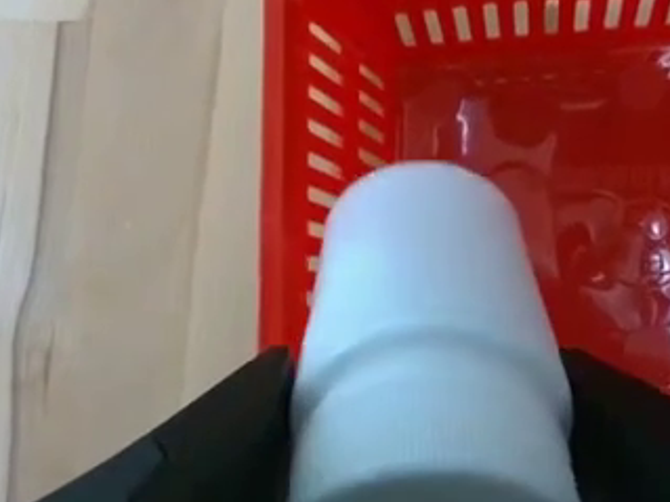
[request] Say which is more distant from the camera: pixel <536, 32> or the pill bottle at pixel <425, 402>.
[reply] pixel <536, 32>
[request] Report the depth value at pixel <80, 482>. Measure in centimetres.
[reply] 6.5 centimetres
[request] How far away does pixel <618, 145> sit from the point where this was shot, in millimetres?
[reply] 165 millimetres
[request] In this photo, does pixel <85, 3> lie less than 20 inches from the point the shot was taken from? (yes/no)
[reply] yes
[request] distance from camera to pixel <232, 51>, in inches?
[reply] 7.9 inches
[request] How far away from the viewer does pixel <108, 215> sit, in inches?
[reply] 8.1 inches
